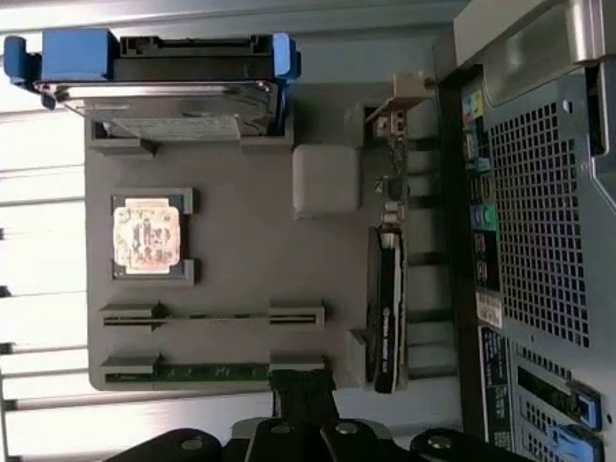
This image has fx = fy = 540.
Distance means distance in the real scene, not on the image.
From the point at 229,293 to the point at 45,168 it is 152 mm.
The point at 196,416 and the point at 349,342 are 117 mm apart.
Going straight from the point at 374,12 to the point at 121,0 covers 173 mm.
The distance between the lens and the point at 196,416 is 365 mm.
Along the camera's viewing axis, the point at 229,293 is 356 mm out.
